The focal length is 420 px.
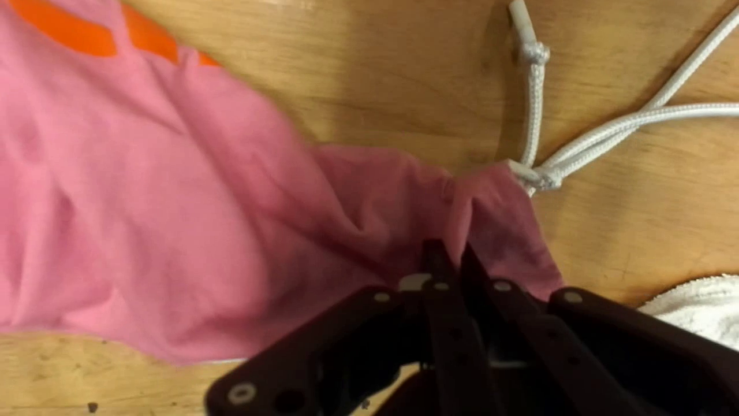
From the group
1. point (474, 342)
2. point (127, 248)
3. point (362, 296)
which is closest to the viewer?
point (474, 342)

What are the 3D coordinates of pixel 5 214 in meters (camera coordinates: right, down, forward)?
(-0.144, 0.002, 0.167)

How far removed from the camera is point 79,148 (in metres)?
0.16

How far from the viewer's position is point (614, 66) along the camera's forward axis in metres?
0.20

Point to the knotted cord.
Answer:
[534,110]

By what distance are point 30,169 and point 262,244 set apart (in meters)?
0.09

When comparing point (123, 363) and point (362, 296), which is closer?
point (362, 296)

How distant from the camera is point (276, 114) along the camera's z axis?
0.583 ft

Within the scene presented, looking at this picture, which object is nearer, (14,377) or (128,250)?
(128,250)

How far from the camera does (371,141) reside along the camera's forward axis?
0.19 m

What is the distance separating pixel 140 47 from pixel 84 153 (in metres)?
0.05

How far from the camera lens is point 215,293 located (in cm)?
17.4

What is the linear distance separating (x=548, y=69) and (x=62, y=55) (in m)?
0.20

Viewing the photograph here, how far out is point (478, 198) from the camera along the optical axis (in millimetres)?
163

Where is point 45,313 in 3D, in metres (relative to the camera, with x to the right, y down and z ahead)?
(-0.138, 0.044, 0.180)

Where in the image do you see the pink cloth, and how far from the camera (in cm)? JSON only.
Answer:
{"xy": [172, 191], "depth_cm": 16.9}

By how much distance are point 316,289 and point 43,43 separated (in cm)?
13.9

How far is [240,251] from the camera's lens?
0.17m

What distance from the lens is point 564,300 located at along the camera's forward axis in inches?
4.68
